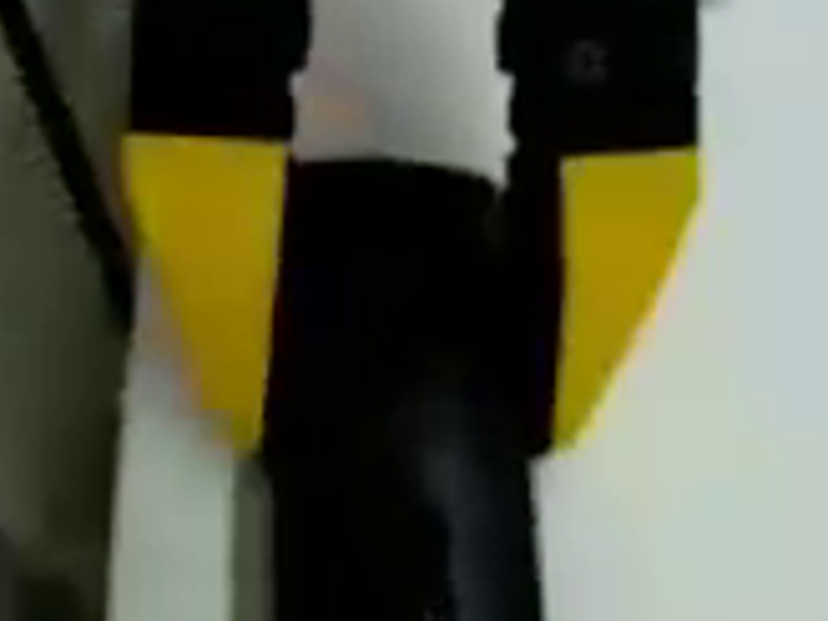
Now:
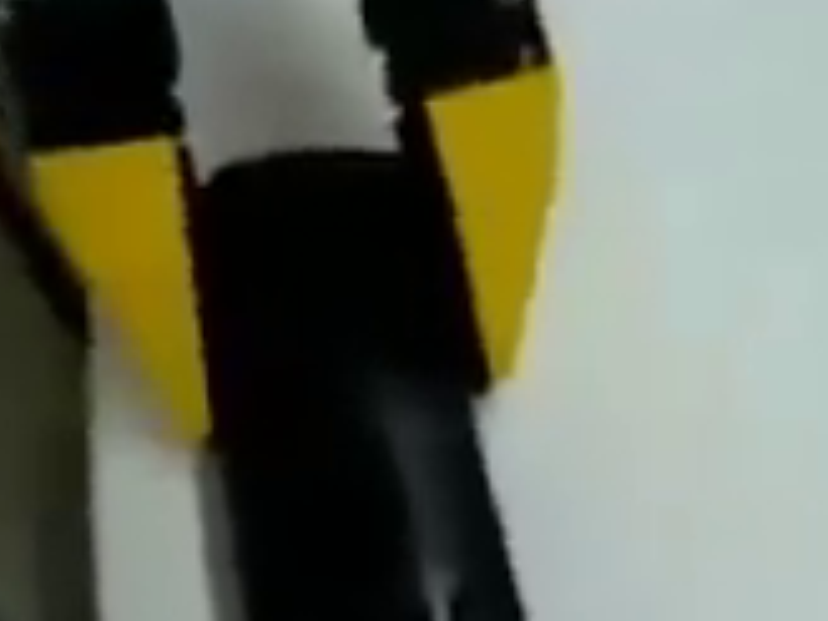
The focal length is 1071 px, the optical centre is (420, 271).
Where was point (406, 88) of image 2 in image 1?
[531, 128]
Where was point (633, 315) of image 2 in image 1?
[694, 391]
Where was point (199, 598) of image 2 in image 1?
[219, 611]
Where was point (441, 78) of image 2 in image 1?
[585, 139]
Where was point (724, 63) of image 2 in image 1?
[822, 138]
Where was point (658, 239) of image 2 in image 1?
[731, 315]
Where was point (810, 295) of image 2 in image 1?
out of view
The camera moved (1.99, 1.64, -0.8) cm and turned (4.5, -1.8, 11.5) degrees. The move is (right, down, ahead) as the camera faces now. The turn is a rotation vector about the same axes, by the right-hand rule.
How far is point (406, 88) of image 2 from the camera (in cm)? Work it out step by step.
In image 1: (531, 128)
Lens distortion: small
Corrected for the turn = (531, 128) rotated by (-4.5, 1.8, -11.5) degrees = (542, 190)
Parallax in x = 542 - 406 = 136 px
Pixels from centre = 542 - 420 = 122 px
Depth = (focal length * move right - pixels from centre * move ahead) / parallax = (1071 * 1.99 - 122 * (-0.8)) / 136 = (2131.29 - (-97.6)) / 136 = 2228.89 / 136 = 16.4 cm
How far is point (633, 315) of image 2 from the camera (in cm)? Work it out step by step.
In image 1: (694, 391)
Lens distortion: small
Corrected for the turn = (694, 391) rotated by (-4.5, 1.8, -11.5) degrees = (760, 416)
Parallax in x = 760 - 633 = 127 px
Pixels from centre = 760 - 420 = 340 px
Depth = (focal length * move right - pixels from centre * move ahead) / parallax = (1071 * 1.99 - 340 * (-0.8)) / 127 = (2131.29 - (-272)) / 127 = 2403.29 / 127 = 18.9 cm
